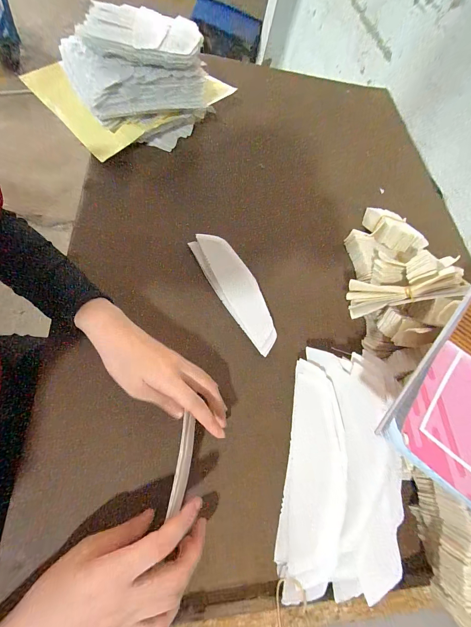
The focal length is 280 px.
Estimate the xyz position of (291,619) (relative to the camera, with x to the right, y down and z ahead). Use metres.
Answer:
(0.050, 0.276, 0.256)

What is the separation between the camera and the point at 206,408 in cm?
29.0

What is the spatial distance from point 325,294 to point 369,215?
0.179 m

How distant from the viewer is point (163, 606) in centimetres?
22.8

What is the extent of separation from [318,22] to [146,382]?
1.539 metres

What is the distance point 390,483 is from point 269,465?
0.397 feet

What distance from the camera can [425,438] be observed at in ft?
0.712

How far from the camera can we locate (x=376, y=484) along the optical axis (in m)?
0.282

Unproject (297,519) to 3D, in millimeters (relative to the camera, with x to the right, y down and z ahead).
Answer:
(63, 210, 290)

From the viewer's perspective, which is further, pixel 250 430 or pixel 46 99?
pixel 46 99

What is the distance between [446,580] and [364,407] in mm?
150

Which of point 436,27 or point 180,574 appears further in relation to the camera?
point 436,27

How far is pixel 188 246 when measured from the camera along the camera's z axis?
1.410 feet

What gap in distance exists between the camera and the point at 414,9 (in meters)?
0.645

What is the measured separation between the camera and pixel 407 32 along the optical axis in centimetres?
67.2

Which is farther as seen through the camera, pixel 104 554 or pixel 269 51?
pixel 269 51

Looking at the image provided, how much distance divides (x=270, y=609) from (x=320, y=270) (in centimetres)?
41.8

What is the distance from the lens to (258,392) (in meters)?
0.358

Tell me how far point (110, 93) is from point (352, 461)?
0.599 metres

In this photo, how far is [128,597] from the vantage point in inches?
8.51

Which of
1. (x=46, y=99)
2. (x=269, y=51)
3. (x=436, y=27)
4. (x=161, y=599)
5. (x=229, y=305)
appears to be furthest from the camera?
(x=269, y=51)

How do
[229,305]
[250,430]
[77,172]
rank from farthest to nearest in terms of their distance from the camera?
[77,172] > [229,305] > [250,430]

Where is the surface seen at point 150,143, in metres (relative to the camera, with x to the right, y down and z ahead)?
(-0.158, -0.313, 0.503)
